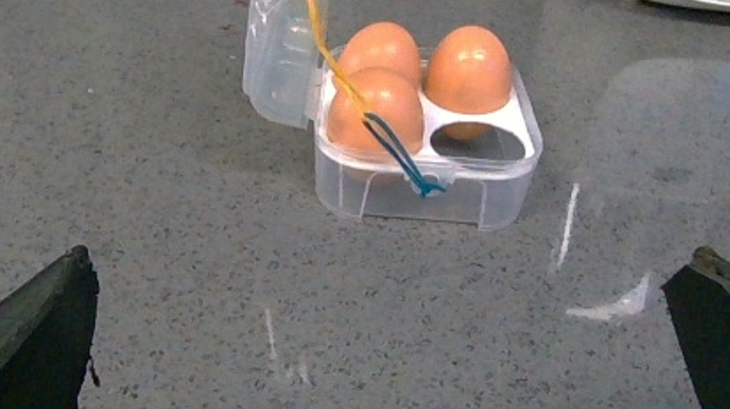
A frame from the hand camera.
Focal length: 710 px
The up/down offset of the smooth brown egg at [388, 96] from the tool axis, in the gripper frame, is 6.8 centimeters down.
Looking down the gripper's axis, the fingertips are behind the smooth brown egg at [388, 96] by 18.4 centimeters.
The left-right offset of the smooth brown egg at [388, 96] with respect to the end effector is 2.0 centimeters to the right.
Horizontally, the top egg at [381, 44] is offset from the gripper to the right.
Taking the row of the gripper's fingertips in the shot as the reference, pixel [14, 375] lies below it.
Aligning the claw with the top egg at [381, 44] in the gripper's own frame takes 2.1 centimeters to the right and 6.3 centimeters down.
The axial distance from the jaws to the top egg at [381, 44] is 22.7 centimeters.
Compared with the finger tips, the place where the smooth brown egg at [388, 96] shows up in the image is higher.
